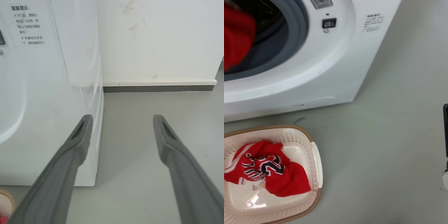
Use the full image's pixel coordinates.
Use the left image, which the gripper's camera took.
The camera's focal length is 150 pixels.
Question: the depth at the white skirting strip near 158,83? Measure in centimetres. Roughly is fine.
Answer: Estimated at 92 cm.

Question: please estimate depth for the smooth grey floor near 218,140
Measure in centimetres. Roughly is fine.
Answer: Approximately 65 cm.

Question: Find the distance between the white wall near 171,40 and the camera. Measure in centimetres. Roughly is fine.
Answer: Roughly 77 cm.

Question: How far into the scene is the point at 112,33, counting from the camera? Measure in centimetres. Roughly is fine.
Answer: It's about 77 cm away.

Question: Estimate depth: the point at 90,215. Measure in centimetres. Roughly is fine.
Answer: The depth is 47 cm.

